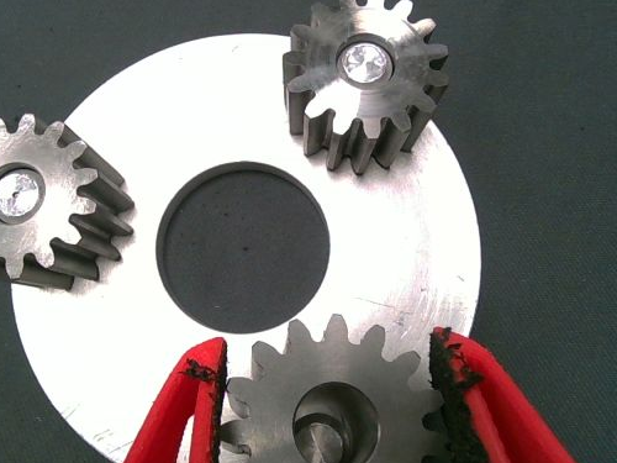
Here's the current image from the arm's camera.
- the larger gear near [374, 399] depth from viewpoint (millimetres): 93
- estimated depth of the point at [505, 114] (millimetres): 156
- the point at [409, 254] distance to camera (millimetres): 139
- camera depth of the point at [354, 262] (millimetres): 138
